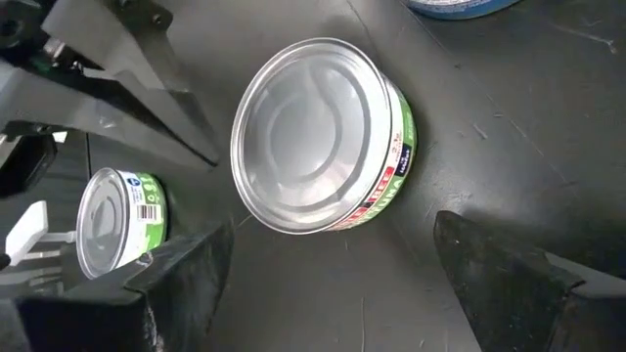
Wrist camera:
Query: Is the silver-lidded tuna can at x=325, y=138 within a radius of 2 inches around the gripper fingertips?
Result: Yes.
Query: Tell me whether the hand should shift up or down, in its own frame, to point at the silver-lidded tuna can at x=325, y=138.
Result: Up.
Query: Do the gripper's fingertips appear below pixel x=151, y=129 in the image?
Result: Yes.
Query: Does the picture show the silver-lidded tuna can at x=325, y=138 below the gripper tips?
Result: No.
